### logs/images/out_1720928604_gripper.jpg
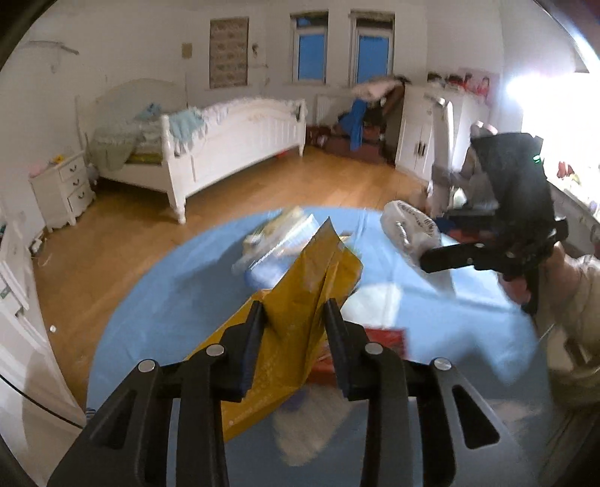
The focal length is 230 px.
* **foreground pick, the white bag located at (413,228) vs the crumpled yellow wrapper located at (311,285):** the crumpled yellow wrapper
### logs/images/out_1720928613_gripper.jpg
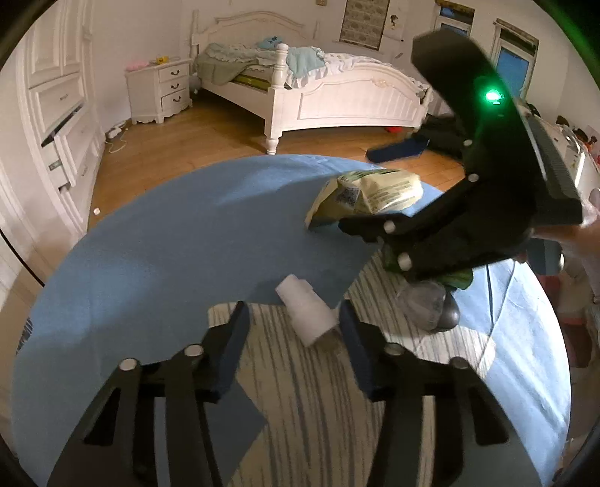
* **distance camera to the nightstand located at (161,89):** 149 centimeters
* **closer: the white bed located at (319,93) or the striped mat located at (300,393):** the striped mat
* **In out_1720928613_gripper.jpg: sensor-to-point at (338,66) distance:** 108 centimeters
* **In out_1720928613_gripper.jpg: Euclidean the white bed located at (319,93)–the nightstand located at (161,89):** 151 centimeters
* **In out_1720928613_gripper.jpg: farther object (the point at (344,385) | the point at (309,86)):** the point at (309,86)
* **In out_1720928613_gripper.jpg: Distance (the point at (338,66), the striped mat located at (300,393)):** 159 centimeters
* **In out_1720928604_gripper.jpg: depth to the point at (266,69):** 310 centimeters
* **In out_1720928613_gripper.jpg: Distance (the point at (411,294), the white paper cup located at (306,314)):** 8 centimeters
